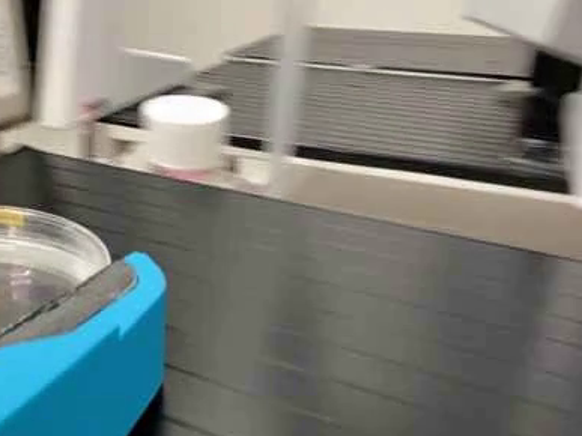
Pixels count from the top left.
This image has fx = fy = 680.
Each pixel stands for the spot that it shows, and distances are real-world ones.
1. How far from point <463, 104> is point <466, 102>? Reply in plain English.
It's about 0.6 cm.
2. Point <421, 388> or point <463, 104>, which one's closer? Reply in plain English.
Point <421, 388> is closer.
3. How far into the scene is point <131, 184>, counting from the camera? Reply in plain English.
The camera is 32.5 cm from point <131, 184>.
